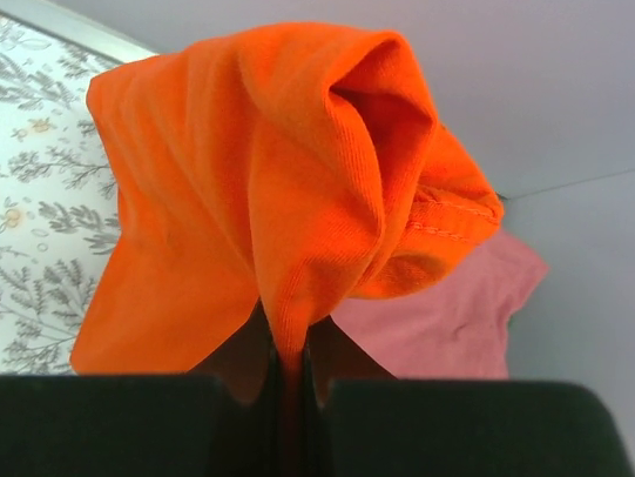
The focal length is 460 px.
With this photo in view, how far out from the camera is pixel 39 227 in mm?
343

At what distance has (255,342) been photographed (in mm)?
95

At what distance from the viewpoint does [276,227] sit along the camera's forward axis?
0.10 meters

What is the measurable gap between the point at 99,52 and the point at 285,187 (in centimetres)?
35.7

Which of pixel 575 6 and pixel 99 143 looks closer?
pixel 575 6

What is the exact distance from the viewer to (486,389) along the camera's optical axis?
0.111 feet

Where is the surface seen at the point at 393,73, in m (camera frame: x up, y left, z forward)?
(0.033, -0.015, 0.092)

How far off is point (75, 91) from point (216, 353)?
14.05 inches

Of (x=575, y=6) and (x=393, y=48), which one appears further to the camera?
(x=575, y=6)

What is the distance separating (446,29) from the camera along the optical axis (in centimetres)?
31.0

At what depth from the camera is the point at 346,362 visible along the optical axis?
8.5cm

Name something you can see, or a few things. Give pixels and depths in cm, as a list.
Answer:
- folded orange-red t-shirt (262, 206): 10.6 cm
- coral pink t-shirt (450, 323): 36.1 cm

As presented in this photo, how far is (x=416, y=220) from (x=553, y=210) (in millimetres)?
438

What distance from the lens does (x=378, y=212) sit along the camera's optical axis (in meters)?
0.09

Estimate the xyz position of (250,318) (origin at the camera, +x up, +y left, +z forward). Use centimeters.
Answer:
(-1.9, 1.6, 11.0)

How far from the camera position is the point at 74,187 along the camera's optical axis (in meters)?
0.36

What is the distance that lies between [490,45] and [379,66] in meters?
0.26

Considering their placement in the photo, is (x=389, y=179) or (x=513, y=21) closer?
(x=389, y=179)
